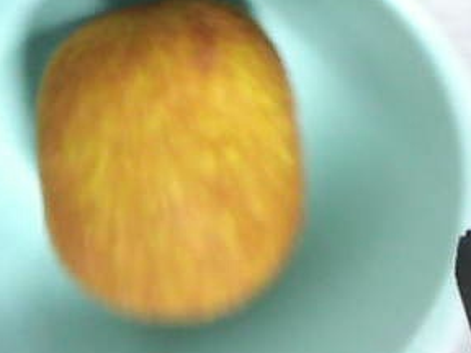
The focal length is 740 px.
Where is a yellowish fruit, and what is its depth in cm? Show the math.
Pixel: (170, 159)
Opposite edges: (150, 6), (189, 320)
Size in pixels = √((189 - 150)² + (320 - 6)²) = 316 px
Physical size ≈ 6.8 cm
Depth = focal length · physical size / size in pixels = 740 · 6.8 / 316 = 15.9 cm
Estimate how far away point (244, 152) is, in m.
0.150
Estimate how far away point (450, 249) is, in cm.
15.2
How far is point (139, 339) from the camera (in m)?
0.187
